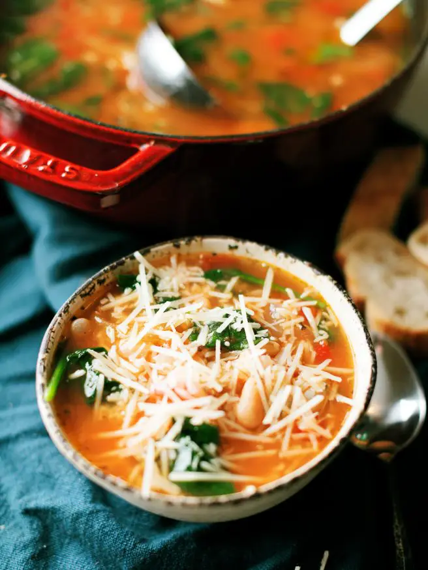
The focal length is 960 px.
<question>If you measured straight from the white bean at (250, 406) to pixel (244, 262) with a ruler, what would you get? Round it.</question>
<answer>9cm</answer>
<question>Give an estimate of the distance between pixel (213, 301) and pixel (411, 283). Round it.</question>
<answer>17cm</answer>
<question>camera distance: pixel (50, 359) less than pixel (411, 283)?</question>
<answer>yes</answer>
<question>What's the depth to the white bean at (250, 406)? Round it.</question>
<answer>38cm</answer>
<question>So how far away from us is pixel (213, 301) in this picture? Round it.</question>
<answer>43cm</answer>
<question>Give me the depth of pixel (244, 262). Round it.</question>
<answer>45cm</answer>
